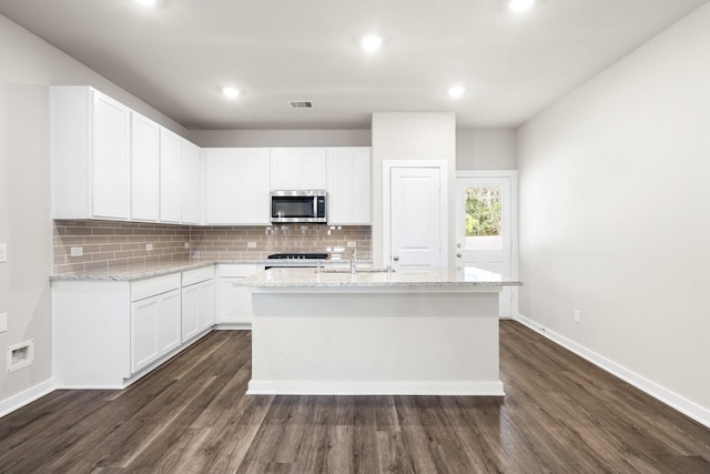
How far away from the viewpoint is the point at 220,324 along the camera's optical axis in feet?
15.7

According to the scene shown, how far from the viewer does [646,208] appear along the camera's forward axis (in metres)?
2.90

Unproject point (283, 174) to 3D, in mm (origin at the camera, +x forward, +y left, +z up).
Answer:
(4918, 990, 860)

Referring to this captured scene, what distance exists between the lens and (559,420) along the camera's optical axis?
2.41 meters

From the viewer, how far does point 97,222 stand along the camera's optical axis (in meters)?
3.35

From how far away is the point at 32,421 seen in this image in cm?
239

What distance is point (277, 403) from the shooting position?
8.70 ft

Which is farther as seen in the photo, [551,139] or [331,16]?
[551,139]

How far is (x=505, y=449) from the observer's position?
208cm

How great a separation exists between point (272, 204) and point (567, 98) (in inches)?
148

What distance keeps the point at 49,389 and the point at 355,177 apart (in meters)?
3.77

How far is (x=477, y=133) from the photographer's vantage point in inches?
207

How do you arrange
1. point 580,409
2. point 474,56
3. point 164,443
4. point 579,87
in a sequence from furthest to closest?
point 579,87 → point 474,56 → point 580,409 → point 164,443

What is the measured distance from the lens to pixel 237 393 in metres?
2.82

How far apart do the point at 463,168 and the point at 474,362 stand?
3207 mm

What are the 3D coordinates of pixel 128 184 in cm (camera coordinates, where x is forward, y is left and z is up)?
(330, 211, 48)

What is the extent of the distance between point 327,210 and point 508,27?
2.95 meters

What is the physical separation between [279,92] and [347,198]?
163 cm

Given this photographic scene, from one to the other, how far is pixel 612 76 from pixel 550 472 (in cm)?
333

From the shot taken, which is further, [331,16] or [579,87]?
[579,87]

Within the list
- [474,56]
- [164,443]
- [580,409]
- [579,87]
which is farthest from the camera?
[579,87]

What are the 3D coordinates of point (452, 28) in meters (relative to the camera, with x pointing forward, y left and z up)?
(2.65, -0.72, 1.56)
